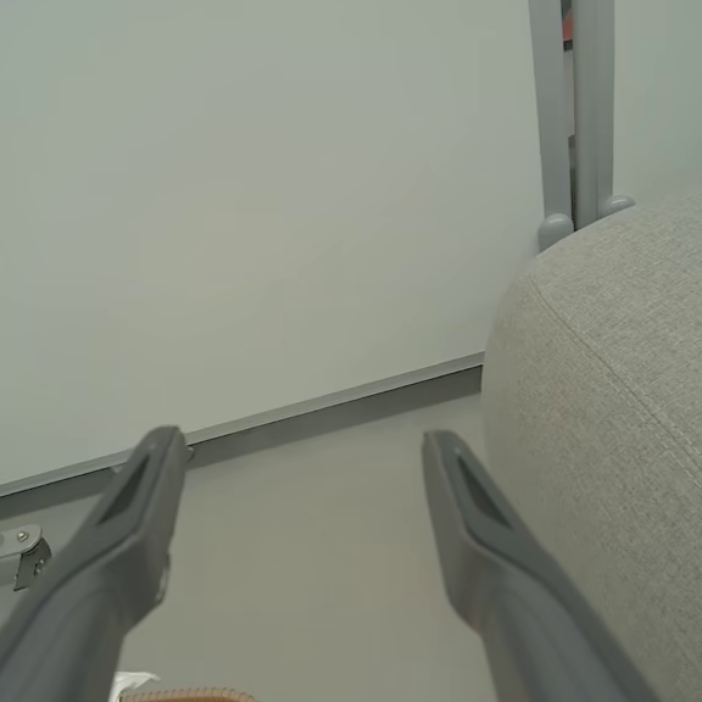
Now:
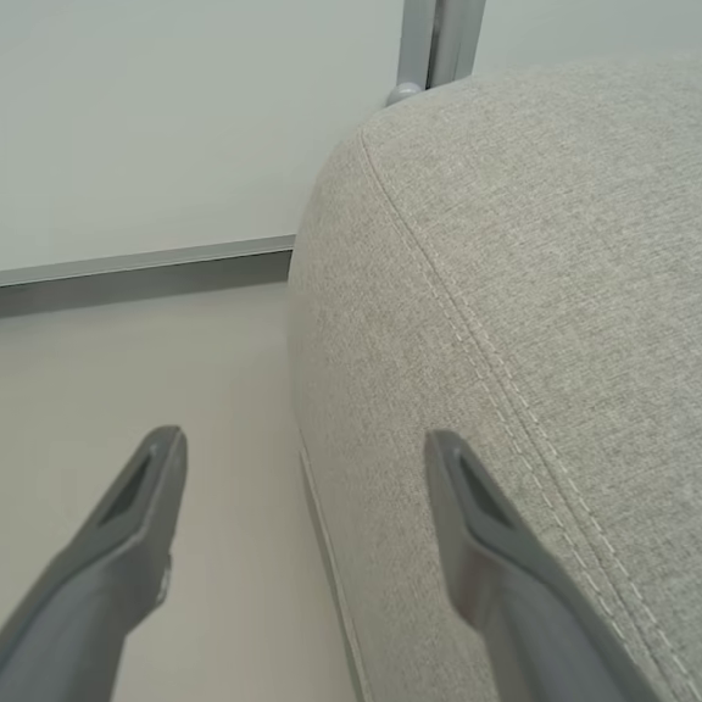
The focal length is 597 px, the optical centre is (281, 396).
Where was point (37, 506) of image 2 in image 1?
[284, 613]
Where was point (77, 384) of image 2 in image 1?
[301, 507]
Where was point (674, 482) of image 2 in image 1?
out of view
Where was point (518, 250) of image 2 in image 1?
[678, 348]
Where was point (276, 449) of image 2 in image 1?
hidden
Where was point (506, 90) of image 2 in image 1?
[645, 222]
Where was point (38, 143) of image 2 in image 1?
[259, 319]
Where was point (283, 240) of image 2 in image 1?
[463, 361]
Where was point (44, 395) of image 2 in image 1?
[276, 518]
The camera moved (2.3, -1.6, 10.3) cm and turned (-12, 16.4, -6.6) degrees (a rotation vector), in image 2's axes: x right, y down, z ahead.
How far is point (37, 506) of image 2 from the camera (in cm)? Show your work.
Same point in image 1: (284, 613)
Lens distortion: small
Corrected for the turn = (284, 613) rotated by (12, -16.4, 6.6) degrees = (95, 475)
Parallax in x = 95 − 37 = 58 px
Pixels from centre = 95 − 281 = -186 px
Depth = (focal length × move right − pixels from centre × move ahead) / parallax = (597 × 2.3 − (-186) × 10.3) / 58 = (1373.1 − (-1915.8)) / 58 = 3288.9 / 58 = 56.7 cm
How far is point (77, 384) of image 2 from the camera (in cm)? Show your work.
Same point in image 1: (301, 507)
Lens distortion: small
Corrected for the turn = (301, 507) rotated by (12, -16.4, 6.6) degrees = (122, 373)
Parallax in x = 122 − 77 = 45 px
Pixels from centre = 122 − 281 = -159 px
Depth = (focal length × move right − pixels from centre × move ahead) / parallax = (597 × 2.3 − (-159) × 10.3) / 45 = (1373.1 − (-1637.7)) / 45 = 3010.8 / 45 = 66.9 cm
